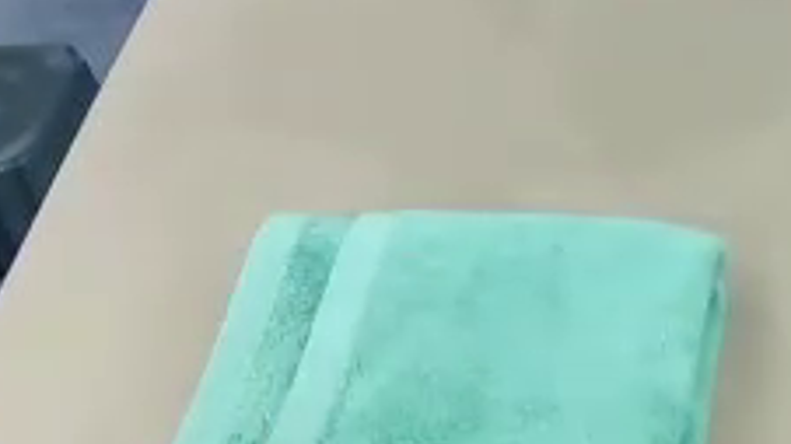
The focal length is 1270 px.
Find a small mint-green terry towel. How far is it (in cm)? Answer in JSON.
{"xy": [449, 407], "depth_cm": 47.6}
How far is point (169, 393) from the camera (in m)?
0.490
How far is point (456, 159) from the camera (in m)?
0.576
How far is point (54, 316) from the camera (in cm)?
52.2
